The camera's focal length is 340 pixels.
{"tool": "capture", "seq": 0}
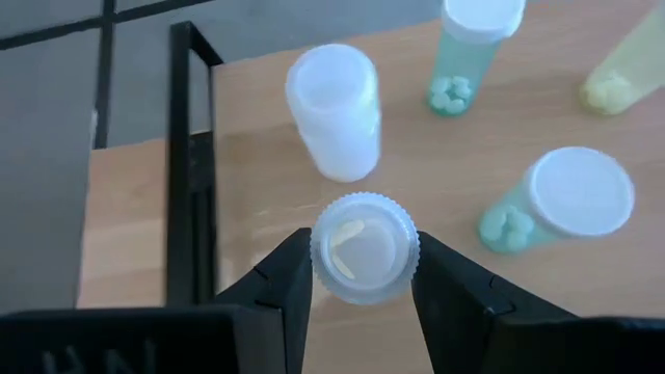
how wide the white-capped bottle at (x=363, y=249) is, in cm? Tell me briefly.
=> About 3.0 centimetres.
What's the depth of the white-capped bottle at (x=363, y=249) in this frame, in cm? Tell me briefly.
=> 9.5 centimetres.
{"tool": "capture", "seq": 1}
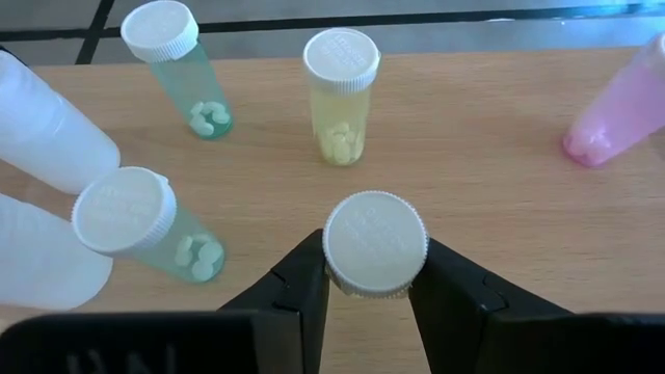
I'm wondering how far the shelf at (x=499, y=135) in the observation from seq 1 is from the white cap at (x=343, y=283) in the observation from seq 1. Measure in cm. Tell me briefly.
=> roughly 13.1 centimetres
